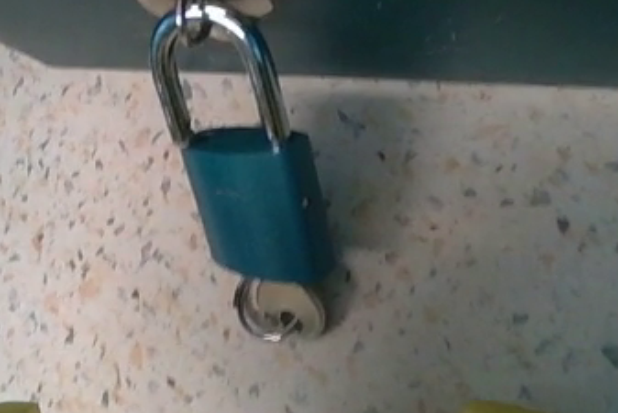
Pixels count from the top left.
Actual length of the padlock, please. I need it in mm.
About 47 mm.
